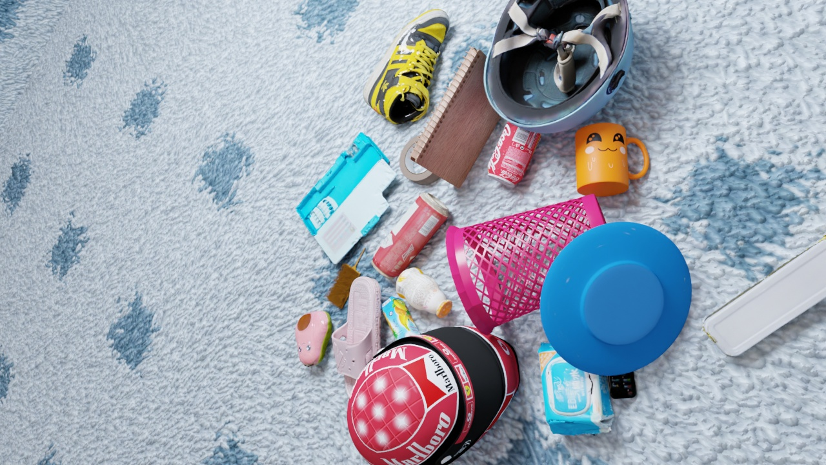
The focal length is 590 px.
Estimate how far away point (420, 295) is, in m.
1.031
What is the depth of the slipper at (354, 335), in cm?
110.0
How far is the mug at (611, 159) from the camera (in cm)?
93.3
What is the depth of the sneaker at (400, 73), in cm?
116.8
